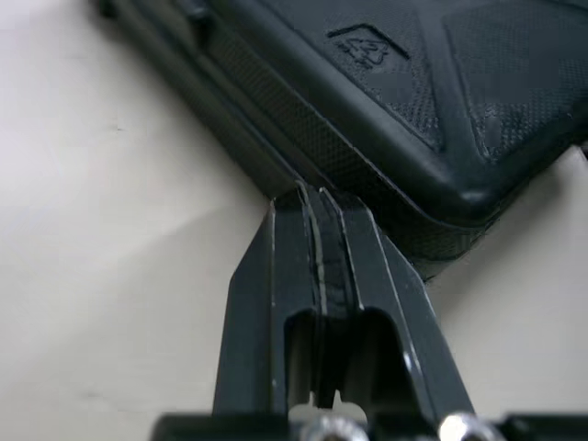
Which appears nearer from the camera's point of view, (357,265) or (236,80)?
(357,265)

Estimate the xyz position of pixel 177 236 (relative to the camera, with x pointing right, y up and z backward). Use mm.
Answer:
(-39, -6, -118)

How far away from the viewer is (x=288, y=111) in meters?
0.100

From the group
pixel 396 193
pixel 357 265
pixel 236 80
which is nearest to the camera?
pixel 357 265

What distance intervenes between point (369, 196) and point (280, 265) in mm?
35

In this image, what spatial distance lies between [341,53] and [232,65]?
3.6 cm

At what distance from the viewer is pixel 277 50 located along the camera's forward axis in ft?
0.320

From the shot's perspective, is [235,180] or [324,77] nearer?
[324,77]

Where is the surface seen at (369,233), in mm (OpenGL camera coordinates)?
(14, -3, -67)

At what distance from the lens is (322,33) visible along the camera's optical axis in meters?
0.100

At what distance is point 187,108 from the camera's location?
15.2cm

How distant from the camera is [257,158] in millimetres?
122

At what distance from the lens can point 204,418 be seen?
0.052 metres

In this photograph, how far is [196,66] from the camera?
128mm

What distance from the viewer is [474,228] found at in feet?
0.266

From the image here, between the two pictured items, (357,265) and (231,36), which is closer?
(357,265)

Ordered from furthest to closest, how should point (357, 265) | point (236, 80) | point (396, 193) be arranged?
point (236, 80)
point (396, 193)
point (357, 265)

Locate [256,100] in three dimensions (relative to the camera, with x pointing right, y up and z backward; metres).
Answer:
(-0.012, 0.036, -0.111)

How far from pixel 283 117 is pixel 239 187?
1.61 inches

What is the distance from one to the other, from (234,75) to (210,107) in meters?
0.022

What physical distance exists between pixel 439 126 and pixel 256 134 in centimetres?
5.6

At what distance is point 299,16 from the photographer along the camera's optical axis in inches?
4.08
